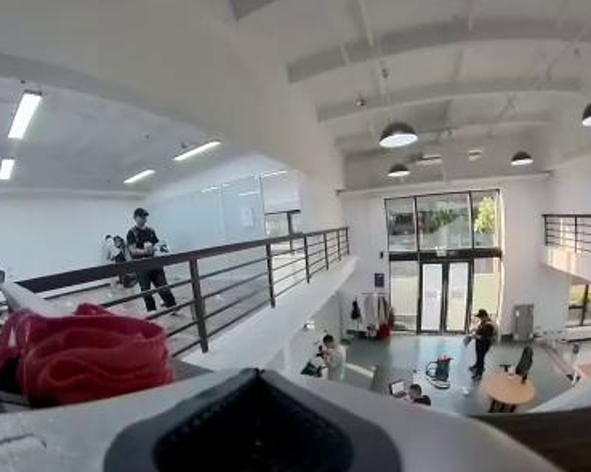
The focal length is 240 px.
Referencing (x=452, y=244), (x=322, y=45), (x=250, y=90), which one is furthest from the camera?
(x=452, y=244)

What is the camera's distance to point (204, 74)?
6.050ft

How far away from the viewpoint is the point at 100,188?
5.027 m

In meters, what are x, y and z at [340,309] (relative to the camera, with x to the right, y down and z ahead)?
(1.472, 2.340, 7.557)

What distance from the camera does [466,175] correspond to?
5.116m

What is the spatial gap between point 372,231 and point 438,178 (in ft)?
7.861

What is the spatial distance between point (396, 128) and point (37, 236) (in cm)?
743.0

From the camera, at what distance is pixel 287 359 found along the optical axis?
276.9cm

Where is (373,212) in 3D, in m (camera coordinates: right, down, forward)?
(2.358, -0.729, 7.229)

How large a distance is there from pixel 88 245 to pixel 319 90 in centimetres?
655.3

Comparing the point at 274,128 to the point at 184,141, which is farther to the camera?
the point at 184,141

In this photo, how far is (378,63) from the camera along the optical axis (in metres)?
3.381

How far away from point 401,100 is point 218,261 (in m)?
5.130

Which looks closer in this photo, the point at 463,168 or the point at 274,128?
the point at 274,128

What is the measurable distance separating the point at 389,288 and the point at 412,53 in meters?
6.105

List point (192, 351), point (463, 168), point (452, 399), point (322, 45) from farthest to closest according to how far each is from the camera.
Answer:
point (463, 168) → point (452, 399) → point (322, 45) → point (192, 351)

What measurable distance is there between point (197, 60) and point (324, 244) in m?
4.162

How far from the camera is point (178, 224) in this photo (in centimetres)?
583.7

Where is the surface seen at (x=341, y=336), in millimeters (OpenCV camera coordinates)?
(1552, 3216, 7413)

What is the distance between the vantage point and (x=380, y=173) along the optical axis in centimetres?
695.5

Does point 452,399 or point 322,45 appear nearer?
point 322,45

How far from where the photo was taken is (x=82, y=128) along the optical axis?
3.383 meters

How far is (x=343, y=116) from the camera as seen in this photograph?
4686 mm
